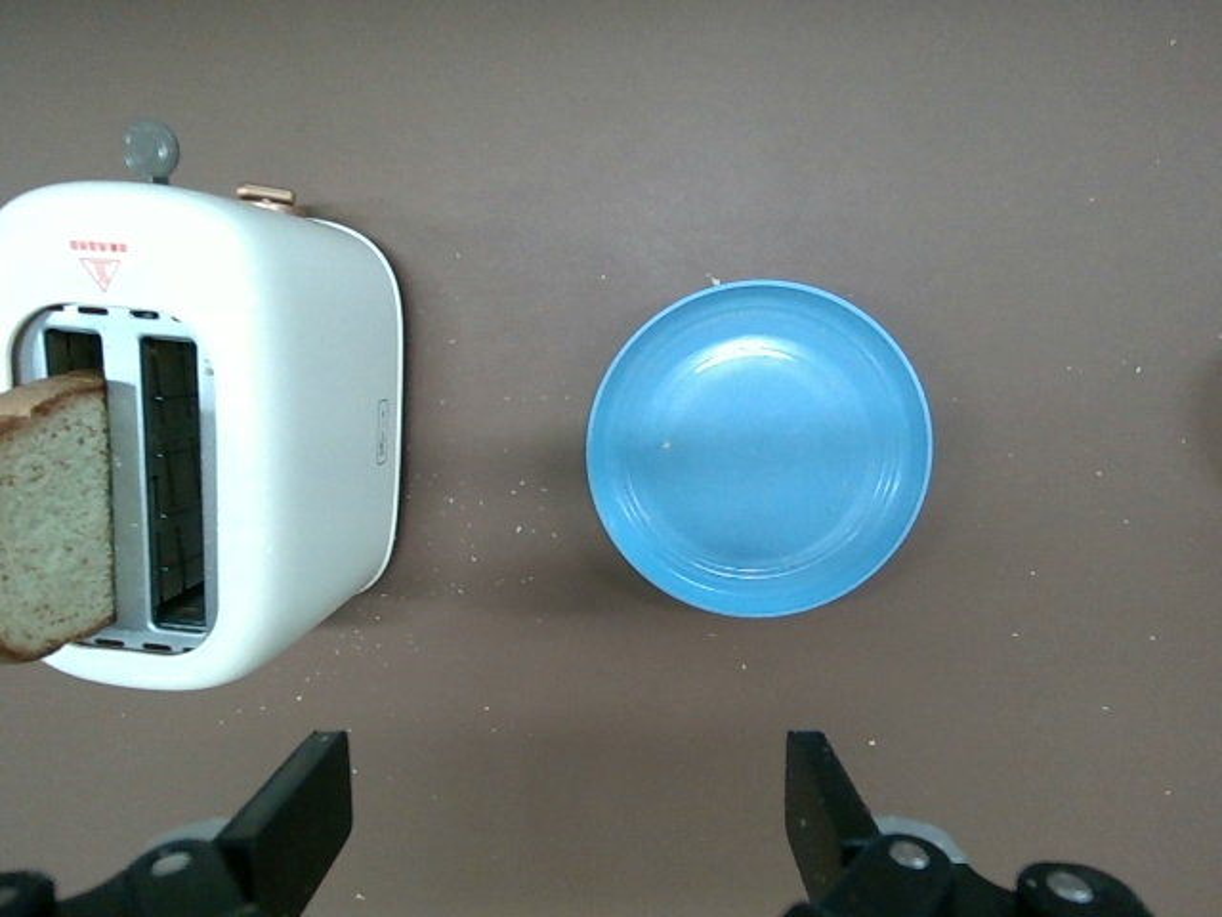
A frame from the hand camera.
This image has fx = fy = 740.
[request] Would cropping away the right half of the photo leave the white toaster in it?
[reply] yes
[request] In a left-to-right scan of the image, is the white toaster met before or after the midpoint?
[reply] before
